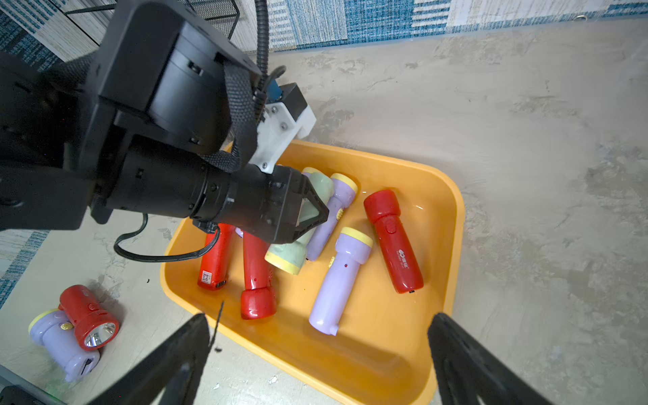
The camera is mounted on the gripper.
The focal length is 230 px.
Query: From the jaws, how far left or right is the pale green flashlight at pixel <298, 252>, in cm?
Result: left: 2.9
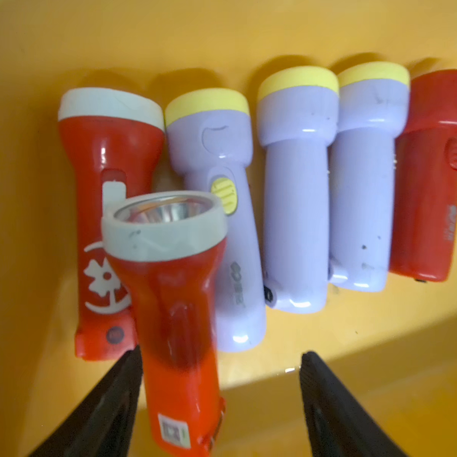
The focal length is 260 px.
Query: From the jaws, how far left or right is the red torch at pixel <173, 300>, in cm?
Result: left: 1.7
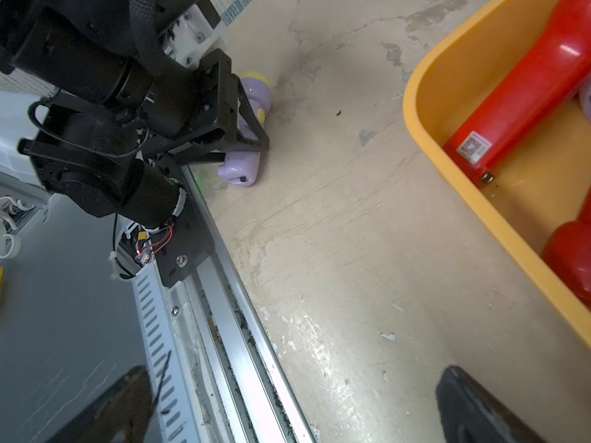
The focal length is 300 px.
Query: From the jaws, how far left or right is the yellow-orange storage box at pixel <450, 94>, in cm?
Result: right: 11.0
